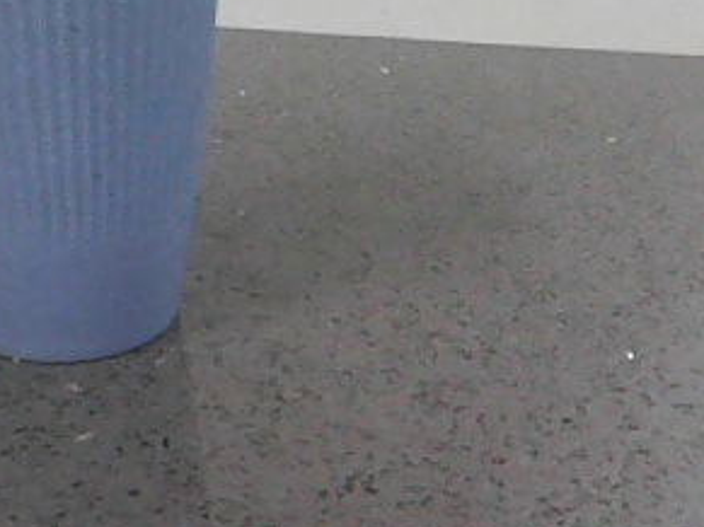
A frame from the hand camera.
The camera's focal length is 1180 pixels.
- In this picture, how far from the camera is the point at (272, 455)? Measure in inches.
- 9.8 inches
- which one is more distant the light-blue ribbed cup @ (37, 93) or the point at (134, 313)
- the point at (134, 313)
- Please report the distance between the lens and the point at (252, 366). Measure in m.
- 0.283 metres
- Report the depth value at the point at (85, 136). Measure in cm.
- 24.7 centimetres
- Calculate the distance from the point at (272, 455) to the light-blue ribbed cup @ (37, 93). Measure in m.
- 0.089 metres
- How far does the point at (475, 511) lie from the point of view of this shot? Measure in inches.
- 9.3 inches
